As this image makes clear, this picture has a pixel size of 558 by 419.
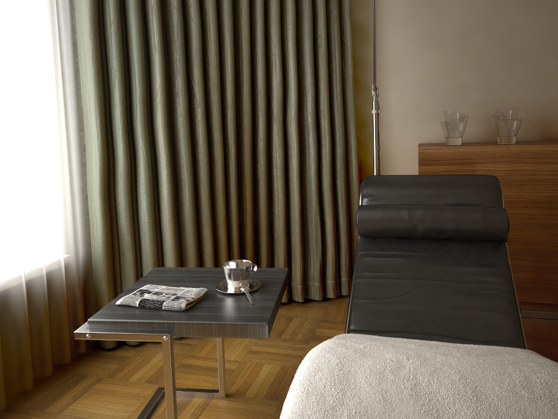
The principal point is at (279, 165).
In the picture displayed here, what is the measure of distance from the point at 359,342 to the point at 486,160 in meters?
1.59

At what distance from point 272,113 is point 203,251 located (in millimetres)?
837

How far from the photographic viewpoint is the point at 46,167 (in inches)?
79.8

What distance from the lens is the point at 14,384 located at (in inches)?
74.1

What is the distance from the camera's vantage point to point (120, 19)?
7.19 ft

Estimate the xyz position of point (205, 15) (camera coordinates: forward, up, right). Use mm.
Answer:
(2413, 757, -367)

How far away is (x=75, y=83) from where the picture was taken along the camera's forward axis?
2205 mm

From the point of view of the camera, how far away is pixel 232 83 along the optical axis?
98.3 inches

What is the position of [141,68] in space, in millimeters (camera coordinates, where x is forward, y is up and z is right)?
(2238, 454, -637)

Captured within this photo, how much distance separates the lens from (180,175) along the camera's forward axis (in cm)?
237

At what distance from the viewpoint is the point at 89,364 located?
85.5 inches

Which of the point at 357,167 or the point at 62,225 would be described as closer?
the point at 62,225

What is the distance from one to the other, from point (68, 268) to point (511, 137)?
230cm

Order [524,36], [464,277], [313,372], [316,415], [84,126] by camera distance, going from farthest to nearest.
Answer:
[524,36] → [84,126] → [464,277] → [313,372] → [316,415]

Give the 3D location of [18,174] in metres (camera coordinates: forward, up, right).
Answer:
(1.90, -0.03, -1.03)

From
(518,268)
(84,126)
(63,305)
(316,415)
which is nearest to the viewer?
(316,415)

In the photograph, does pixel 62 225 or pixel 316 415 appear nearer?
pixel 316 415

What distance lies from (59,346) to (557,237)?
2.42m

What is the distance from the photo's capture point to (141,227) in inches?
90.8

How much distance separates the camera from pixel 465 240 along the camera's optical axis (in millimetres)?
1893

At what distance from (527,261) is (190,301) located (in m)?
1.87

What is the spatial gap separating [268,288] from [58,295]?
3.49 feet

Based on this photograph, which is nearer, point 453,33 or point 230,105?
point 230,105
